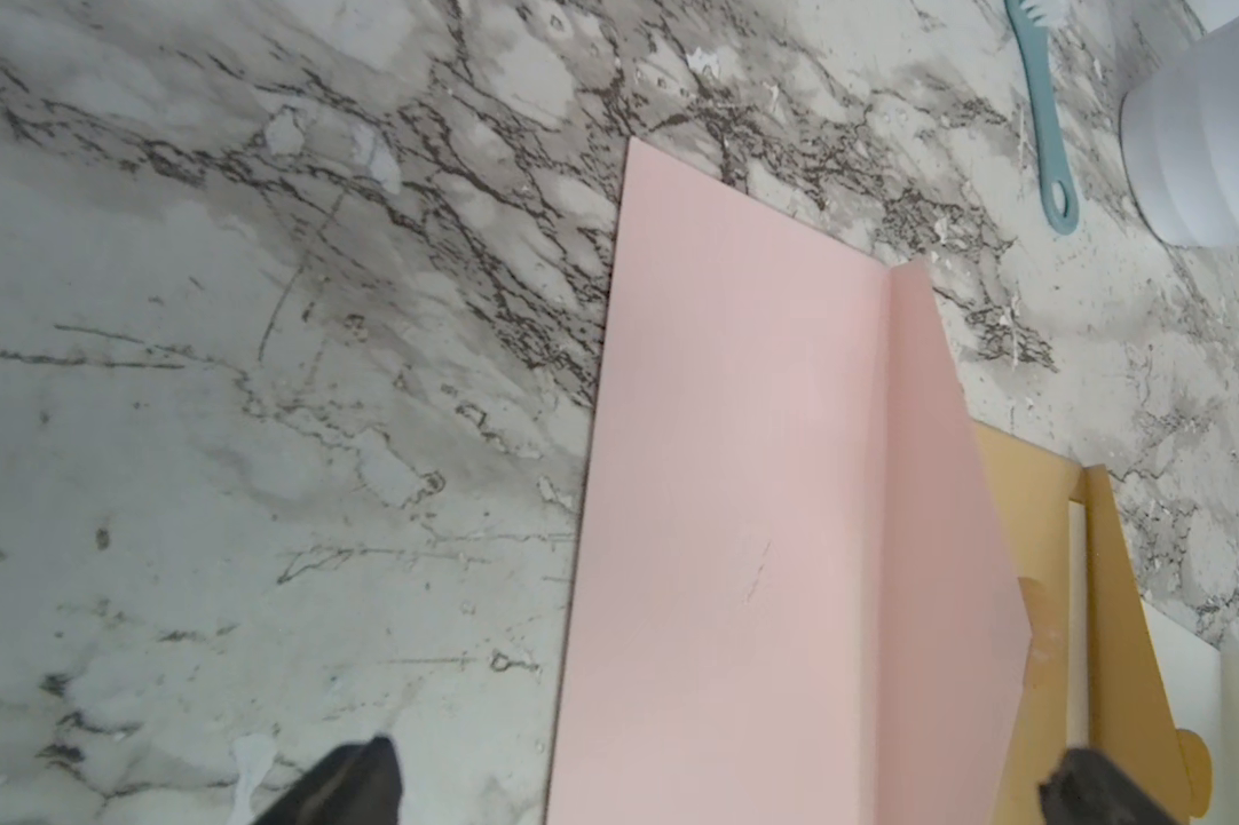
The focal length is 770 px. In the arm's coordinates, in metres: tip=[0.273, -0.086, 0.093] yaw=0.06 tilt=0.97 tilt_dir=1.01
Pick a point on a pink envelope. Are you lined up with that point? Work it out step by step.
Pink envelope: pixel (802, 616)
Going straight down, the gripper lands at: (449, 695)
Error right in the image: about 0.102 m
Error up in the image: about 0.010 m
Image right, in the arm's axes = (cos(yaw), sin(yaw)) = (cos(0.06), sin(0.06)) = (0.998, 0.060)
Image up, in the arm's axes = (-sin(yaw), cos(yaw)) = (-0.060, 0.998)
Move = error right * image right + error up * image up = 0.102 * (0.998, 0.060) + 0.010 * (-0.060, 0.998) = (0.101, 0.016) m
Goal = tip + move = (0.273, -0.086) + (0.101, 0.016) = (0.374, -0.070) m
Distance to move = sqrt(0.101^2 + 0.016^2) = 0.102 m
Lined up (within 0.02 m)? 0.102 >= 0.02, so no
